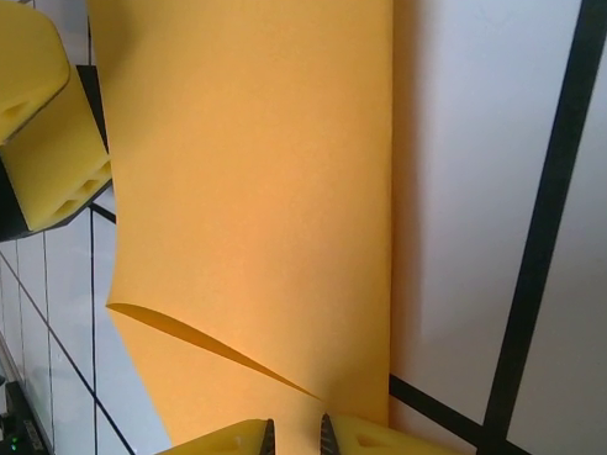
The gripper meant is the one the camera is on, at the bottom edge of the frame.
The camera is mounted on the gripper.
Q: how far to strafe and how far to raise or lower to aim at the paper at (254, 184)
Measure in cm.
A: left by 0.9 cm and up by 4.2 cm
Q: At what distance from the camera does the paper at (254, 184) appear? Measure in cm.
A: 9.9 cm
